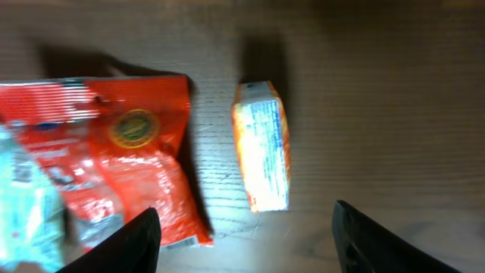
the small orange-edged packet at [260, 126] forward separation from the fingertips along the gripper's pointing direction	5.3 cm
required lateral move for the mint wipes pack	Left
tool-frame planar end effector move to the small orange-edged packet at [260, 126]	1.1 cm right, then 2.0 cm up
